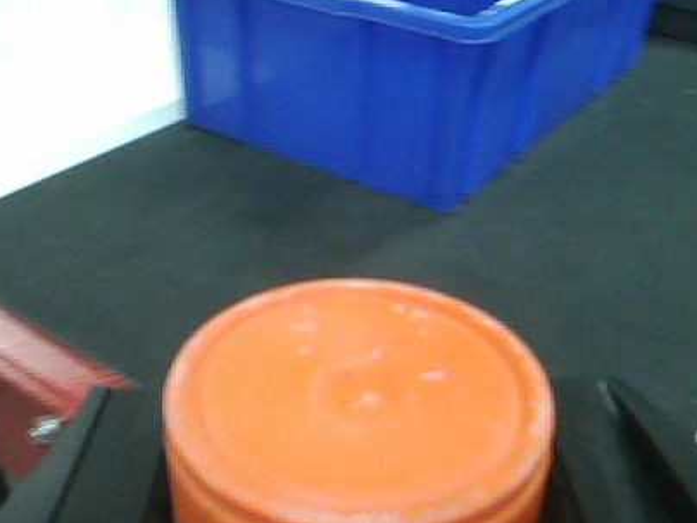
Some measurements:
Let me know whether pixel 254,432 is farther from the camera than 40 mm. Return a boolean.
True
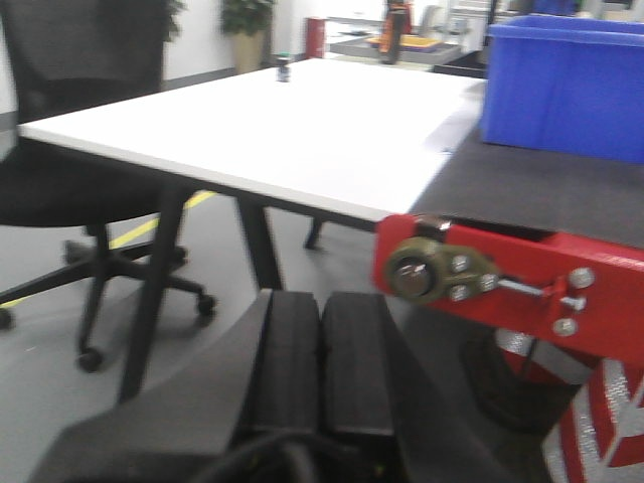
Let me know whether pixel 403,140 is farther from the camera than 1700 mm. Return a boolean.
False
